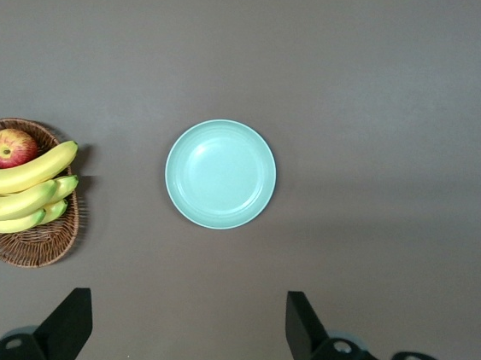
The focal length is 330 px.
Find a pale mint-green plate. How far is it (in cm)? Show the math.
Location: (219, 164)
Endpoints: (165, 174), (275, 174)
Span in the image = 275 - 165 = 110 px
Real span ≈ 19.9 cm
Distance from the camera = focal length * real span / span in the image = 330 * 19.9 / 110 = 59.7 cm
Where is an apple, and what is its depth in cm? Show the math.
Location: (11, 148)
Endpoints: (5, 129), (17, 165)
Span in the image = sqrt((17 - 5)^2 + (165 - 129)^2) = 38 px
Real span ≈ 6.3 cm
Distance from the camera = focal length * real span / span in the image = 330 * 6.3 / 38 = 54.7 cm
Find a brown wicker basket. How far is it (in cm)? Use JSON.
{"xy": [39, 246], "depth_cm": 63.9}
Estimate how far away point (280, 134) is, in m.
0.608
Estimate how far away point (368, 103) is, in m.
0.596
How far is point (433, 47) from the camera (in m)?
0.580
